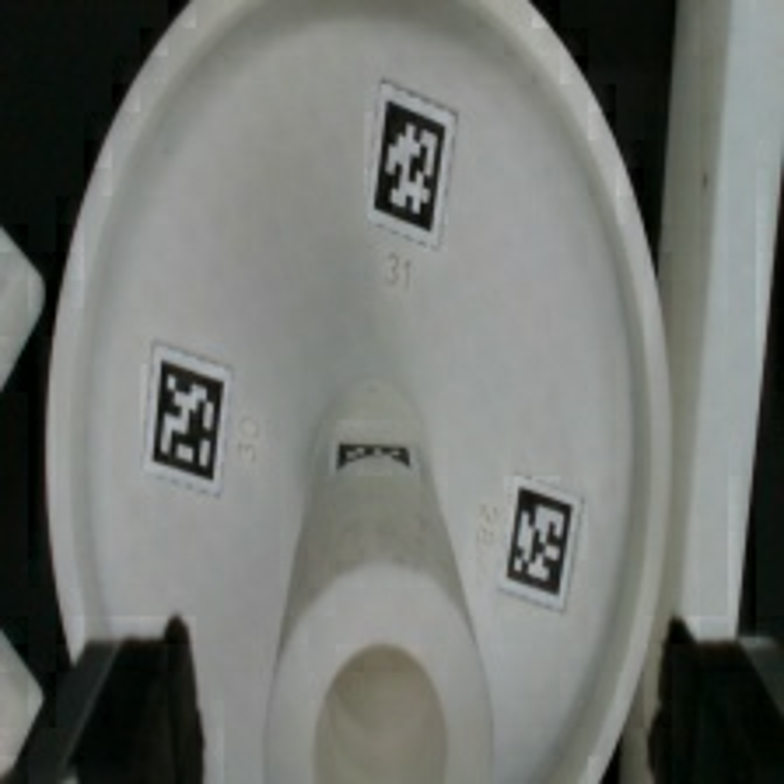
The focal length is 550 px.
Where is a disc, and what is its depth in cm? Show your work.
Position in the image: (351, 281)
Edge pixels: (50, 391), (663, 391)
Apparent size = 663 - 50 = 613 px
True size: about 19.4 cm
Distance = focal length * true size / apparent size = 550 * 19.4 / 613 = 17.4 cm
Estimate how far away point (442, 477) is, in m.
0.195
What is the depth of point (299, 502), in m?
0.192
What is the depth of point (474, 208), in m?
0.184
